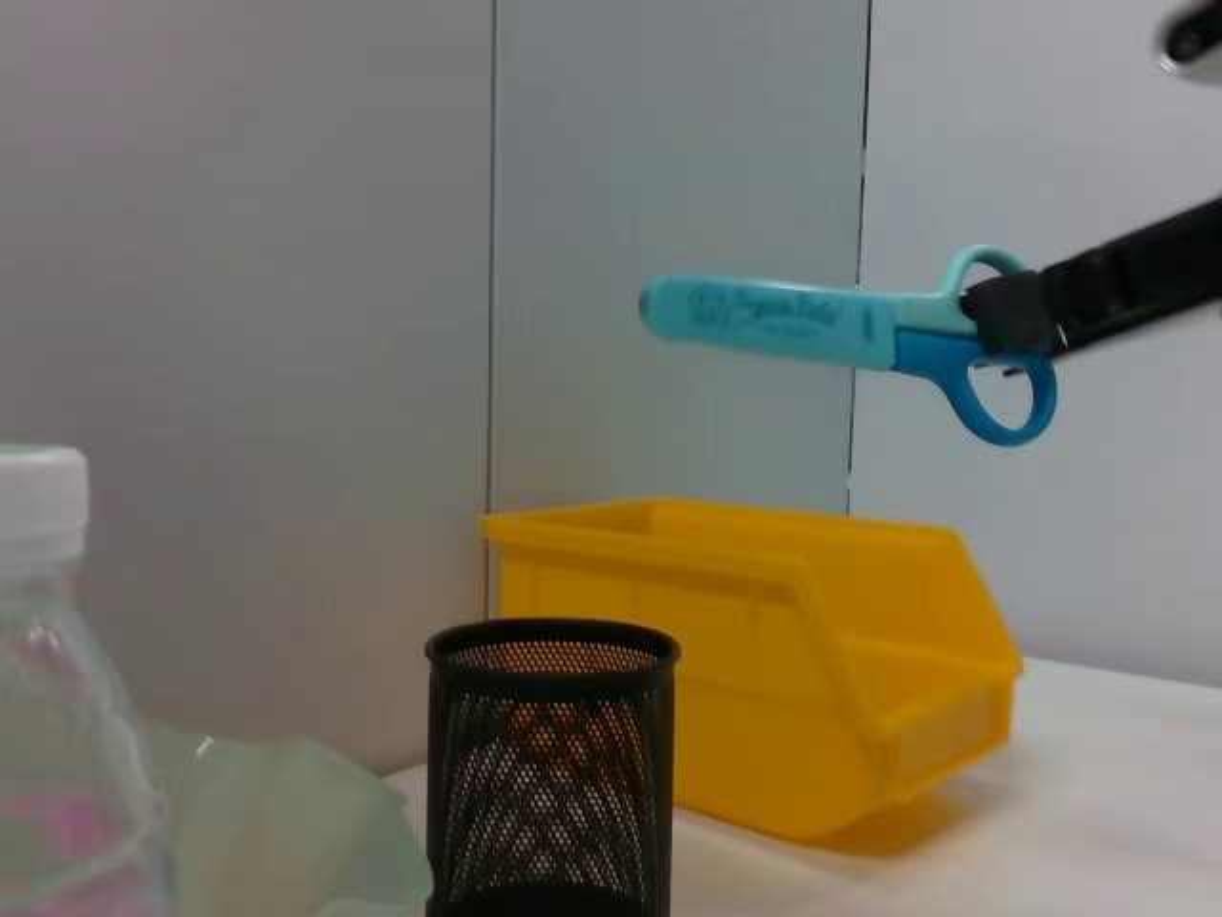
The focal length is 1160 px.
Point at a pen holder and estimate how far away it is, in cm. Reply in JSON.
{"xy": [550, 765], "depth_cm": 34.3}
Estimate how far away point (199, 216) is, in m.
0.458
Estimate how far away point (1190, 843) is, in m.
0.488
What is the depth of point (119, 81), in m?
0.432
